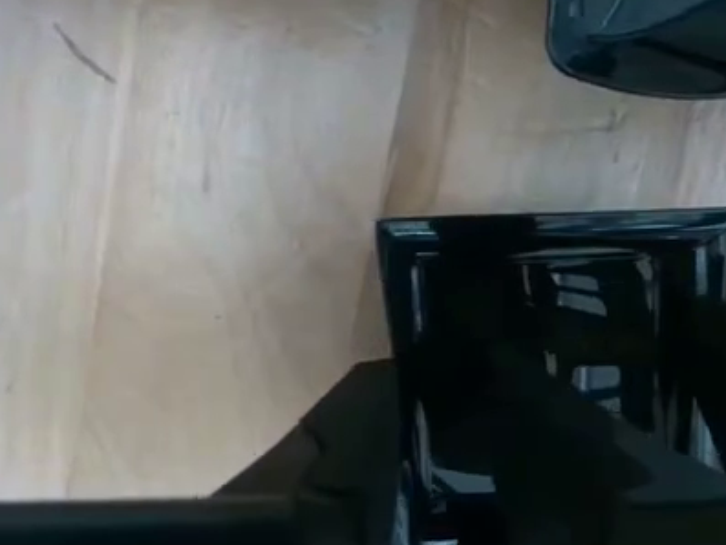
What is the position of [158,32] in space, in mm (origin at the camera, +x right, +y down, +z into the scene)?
(-34, -39, 97)

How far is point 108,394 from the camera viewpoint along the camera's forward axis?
0.107 m

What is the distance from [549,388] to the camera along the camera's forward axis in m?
0.084

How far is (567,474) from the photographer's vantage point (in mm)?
66

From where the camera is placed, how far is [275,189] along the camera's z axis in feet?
0.333

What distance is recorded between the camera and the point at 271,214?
10.2 centimetres

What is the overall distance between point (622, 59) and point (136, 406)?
3.90 inches

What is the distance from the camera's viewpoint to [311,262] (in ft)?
0.341

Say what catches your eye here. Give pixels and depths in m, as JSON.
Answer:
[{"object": "square plate", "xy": [575, 341], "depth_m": 0.100}]

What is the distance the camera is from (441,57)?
0.324 ft

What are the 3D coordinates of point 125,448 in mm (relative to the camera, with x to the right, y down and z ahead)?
(-43, 32, 109)

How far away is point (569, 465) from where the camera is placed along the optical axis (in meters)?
0.066

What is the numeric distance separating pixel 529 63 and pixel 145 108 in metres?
0.065

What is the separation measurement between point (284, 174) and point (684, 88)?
0.208 feet
